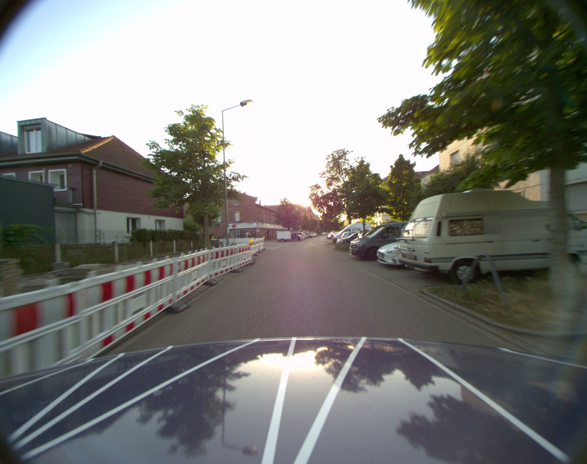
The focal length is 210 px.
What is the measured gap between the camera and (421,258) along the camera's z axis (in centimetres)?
574

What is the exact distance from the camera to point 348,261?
11596mm

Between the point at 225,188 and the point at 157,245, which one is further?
the point at 157,245

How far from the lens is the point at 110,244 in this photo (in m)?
13.1

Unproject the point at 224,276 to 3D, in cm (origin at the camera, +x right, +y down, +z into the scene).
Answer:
(-265, 159, 774)

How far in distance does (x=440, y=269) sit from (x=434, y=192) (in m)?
12.1

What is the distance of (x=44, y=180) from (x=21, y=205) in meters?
3.46

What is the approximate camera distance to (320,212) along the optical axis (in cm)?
2594

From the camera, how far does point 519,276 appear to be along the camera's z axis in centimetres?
650

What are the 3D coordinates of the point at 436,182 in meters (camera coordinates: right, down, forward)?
(10.06, -3.67, 14.67)

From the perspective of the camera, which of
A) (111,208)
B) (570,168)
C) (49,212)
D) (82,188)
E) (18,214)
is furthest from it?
(111,208)

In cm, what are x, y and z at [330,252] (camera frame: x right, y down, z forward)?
(293, 143, 1674)

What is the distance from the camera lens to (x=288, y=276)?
7.91 m

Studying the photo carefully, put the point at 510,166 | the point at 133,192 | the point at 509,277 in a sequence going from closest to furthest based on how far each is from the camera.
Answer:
the point at 510,166 → the point at 509,277 → the point at 133,192

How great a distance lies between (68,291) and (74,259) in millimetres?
7954

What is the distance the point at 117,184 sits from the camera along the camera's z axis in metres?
13.6

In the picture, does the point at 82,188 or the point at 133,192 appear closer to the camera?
the point at 82,188

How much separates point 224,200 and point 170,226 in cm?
1038

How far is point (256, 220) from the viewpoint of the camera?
42.5 m

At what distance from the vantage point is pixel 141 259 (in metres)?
13.0

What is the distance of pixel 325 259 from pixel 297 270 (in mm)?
3613

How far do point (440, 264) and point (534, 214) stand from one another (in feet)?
8.82
